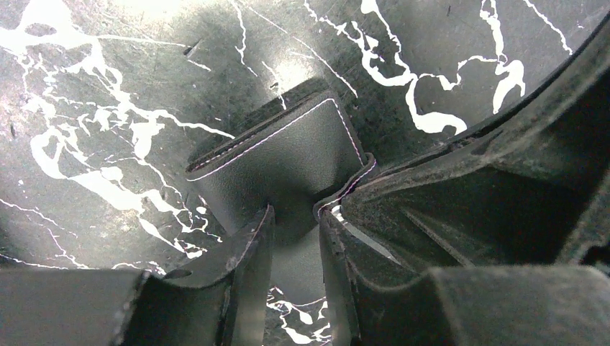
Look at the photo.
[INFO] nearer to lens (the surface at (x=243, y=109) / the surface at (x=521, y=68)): the surface at (x=243, y=109)
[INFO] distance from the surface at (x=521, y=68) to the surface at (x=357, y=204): 12 cm
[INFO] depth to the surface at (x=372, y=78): 15 cm
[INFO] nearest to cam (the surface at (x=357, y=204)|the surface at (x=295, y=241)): the surface at (x=357, y=204)
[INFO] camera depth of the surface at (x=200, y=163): 14 cm
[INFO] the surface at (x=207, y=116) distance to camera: 14 cm
